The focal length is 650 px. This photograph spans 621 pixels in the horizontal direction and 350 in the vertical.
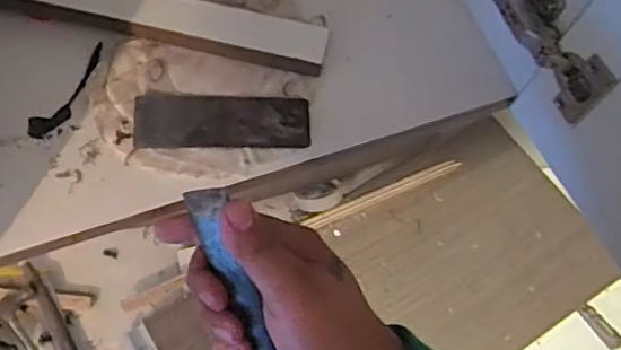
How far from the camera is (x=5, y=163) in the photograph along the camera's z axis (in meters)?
0.473

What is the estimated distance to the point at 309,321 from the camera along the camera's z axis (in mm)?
343

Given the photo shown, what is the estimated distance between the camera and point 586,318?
3.532 ft

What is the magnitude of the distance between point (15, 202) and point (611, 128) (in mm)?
415

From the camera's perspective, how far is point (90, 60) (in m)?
0.507

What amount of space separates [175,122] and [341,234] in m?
0.645

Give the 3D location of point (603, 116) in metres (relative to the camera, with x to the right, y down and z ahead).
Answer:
(0.191, -0.040, 0.451)

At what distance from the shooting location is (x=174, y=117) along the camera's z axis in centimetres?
49.3

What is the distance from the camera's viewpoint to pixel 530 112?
0.513m

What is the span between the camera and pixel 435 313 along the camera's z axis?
3.528 feet

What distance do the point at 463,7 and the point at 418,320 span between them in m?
0.633

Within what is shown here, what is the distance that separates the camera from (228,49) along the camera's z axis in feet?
1.697

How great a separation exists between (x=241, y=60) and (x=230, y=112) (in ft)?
0.155

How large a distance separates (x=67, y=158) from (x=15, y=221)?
2.32 inches

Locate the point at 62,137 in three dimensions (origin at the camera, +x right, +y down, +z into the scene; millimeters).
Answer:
(-191, -29, 486)

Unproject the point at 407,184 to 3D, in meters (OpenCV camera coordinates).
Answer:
(0.155, 0.014, 1.109)

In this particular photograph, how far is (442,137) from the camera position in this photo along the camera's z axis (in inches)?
45.05

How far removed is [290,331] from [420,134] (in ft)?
2.594
